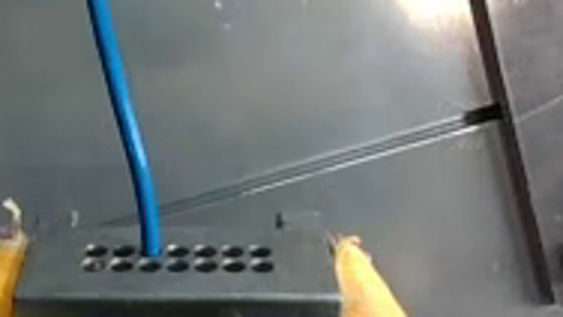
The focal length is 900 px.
measured depth of point (85, 198) (centimeters)	20.8
point (184, 139) camera range (centimeters)	21.0
measured depth of point (109, 288) (centimeters)	10.9
Distance (point (339, 121), point (109, 288)) (centimeters)	11.5
